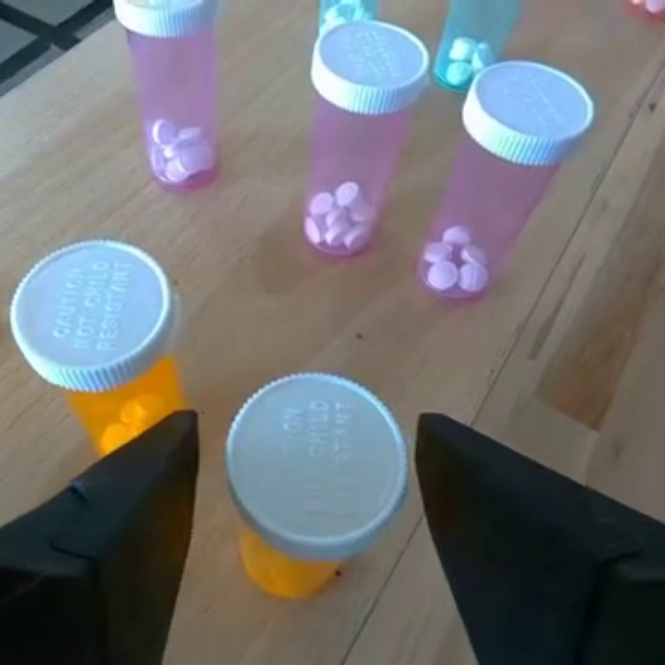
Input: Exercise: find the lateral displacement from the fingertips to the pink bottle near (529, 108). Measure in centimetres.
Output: 5 centimetres to the right
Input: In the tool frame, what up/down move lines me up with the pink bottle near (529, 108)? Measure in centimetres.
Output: 6 centimetres up
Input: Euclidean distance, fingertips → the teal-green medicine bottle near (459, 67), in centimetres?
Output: About 18 centimetres
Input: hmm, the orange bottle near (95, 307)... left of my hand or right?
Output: Left
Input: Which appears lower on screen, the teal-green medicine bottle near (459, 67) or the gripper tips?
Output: The gripper tips
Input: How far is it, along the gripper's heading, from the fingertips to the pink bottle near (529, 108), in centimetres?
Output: About 4 centimetres
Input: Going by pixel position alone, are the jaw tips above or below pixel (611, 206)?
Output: Below
